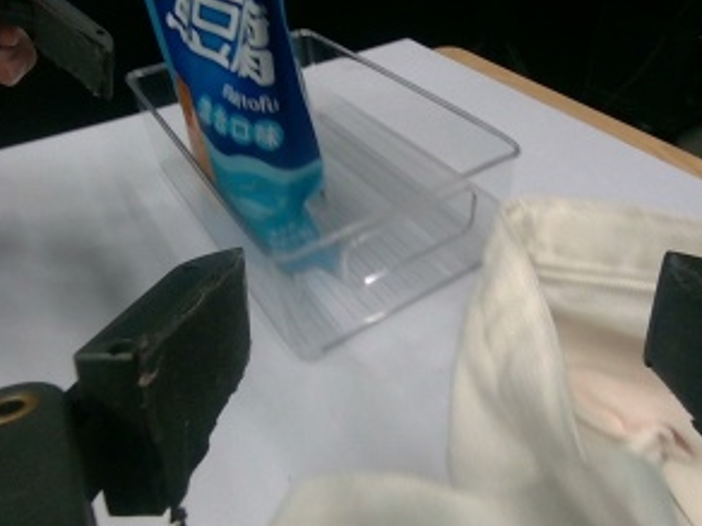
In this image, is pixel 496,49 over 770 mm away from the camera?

Yes.

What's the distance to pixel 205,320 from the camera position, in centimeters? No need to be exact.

8 cm.

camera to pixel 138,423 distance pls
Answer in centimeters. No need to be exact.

6 cm.

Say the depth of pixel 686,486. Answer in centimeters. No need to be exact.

20 cm.

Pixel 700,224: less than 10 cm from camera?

No.

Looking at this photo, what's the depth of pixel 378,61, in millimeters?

584 mm.

